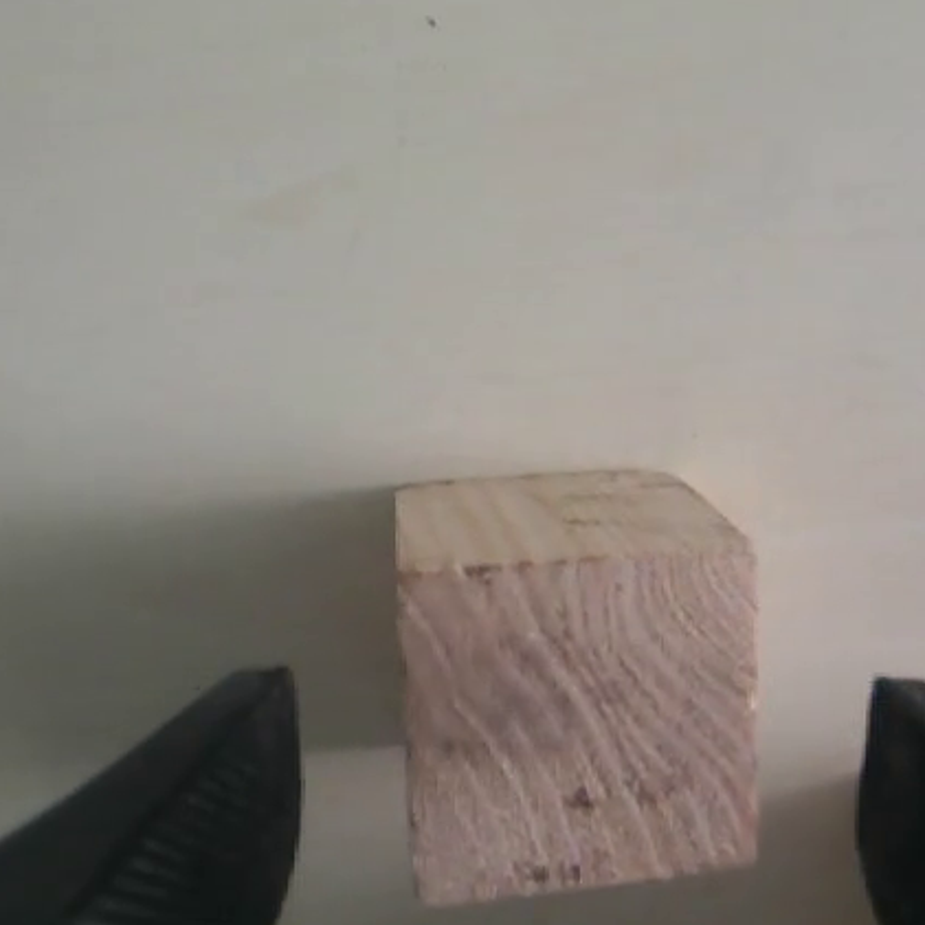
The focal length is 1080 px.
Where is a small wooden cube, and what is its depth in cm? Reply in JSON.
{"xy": [578, 607], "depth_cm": 14.8}
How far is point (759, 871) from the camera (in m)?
0.22
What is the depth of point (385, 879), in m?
0.20
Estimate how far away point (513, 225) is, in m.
0.19
